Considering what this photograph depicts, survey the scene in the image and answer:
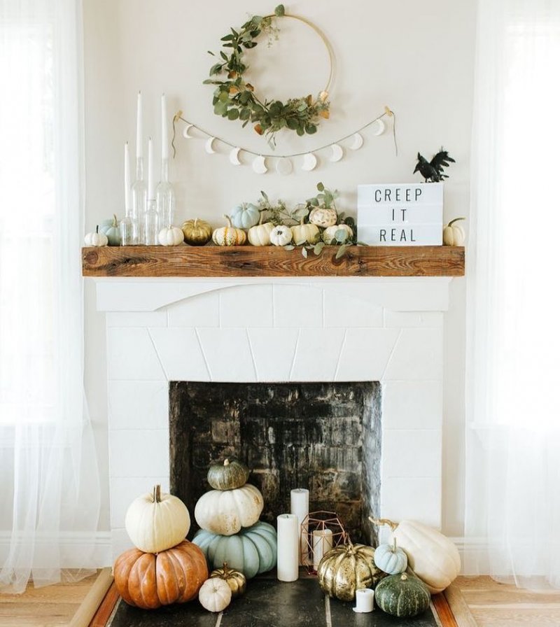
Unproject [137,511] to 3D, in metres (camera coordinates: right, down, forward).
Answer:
(-0.51, 0.71, 2.46)

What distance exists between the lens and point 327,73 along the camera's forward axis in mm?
2656

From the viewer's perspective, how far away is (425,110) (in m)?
2.67

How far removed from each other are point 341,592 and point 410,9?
2.19 m

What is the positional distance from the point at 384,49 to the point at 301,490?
1.77m

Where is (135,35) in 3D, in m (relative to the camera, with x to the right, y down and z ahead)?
(-0.56, -1.07, 2.66)

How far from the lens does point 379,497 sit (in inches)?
107

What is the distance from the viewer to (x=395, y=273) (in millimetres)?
2566

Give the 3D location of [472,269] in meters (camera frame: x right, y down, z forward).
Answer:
(0.75, -0.17, 2.70)

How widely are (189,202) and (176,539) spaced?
1270 millimetres

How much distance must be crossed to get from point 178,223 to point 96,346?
0.60 meters

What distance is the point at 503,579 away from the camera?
273cm

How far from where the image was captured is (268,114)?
2.60 metres

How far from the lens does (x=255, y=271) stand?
8.40 ft

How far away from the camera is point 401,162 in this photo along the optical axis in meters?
2.69

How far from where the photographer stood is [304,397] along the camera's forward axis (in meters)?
2.90

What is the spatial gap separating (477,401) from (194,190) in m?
1.39

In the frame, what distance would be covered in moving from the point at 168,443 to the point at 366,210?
118 cm
